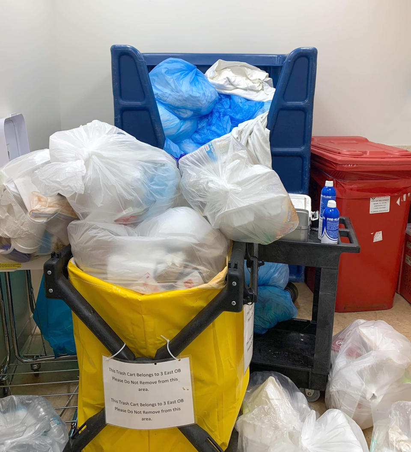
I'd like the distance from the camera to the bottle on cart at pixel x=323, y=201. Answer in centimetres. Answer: 255.0
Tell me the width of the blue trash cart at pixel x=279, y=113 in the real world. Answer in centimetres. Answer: 107.2
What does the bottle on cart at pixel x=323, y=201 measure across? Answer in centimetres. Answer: 5.9
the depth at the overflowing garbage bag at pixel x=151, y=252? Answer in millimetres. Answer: 2166
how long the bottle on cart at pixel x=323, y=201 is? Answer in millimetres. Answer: 240
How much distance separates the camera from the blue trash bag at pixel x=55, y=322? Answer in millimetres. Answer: 2847
